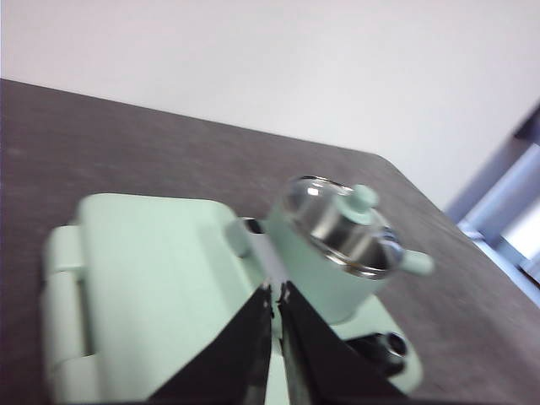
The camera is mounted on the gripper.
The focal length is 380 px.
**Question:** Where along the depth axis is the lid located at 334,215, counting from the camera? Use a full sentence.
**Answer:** From where the picture was taken, the lid located at 334,215 is about 41.6 centimetres away.

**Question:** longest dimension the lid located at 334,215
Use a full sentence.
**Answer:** The physical length of the lid located at 334,215 comes to roughly 14.9 centimetres.

